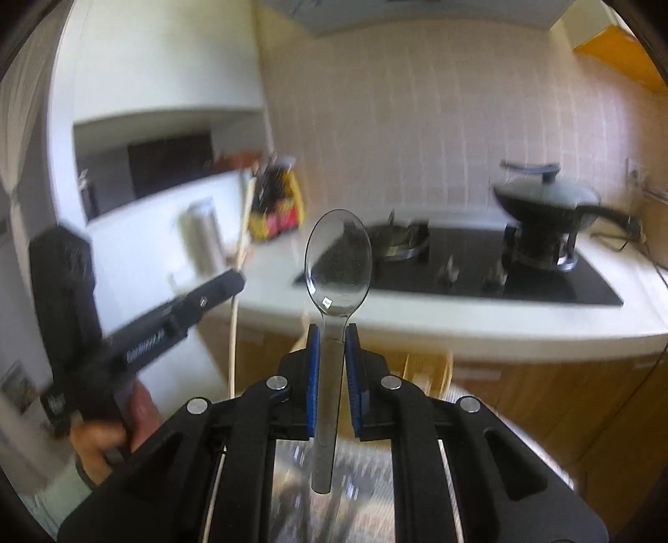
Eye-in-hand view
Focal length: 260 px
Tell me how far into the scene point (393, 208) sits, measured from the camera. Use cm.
Around 89.8 centimetres.

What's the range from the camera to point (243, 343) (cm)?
Around 59.7 centimetres.

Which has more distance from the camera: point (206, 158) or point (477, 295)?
Point (206, 158).

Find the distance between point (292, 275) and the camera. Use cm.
Around 59.3 centimetres.

